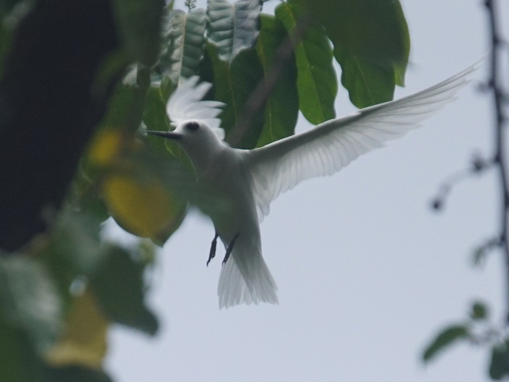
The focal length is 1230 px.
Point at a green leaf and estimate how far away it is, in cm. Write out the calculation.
Position in the image: (282, 84)
Edge pixels: (271, 15), (281, 137)
Apparent size = √((281 - 271)² + (137 - 15)²) = 122 px
True size ≈ 16.2 cm
Depth = focal length × true size / apparent size = 1230 × 16.2 / 122 = 163.3 cm
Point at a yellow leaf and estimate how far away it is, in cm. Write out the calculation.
Position in the image: (82, 336)
Edge pixels: (70, 365), (94, 296)
Apparent size = √((94 - 70)² + (365 - 296)²) = 73 px
True size ≈ 6.0 cm
Depth = focal length × true size / apparent size = 1230 × 6.0 / 73 = 101.1 cm
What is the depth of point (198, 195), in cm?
103.0
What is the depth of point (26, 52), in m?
1.113
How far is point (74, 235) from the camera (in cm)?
104.2
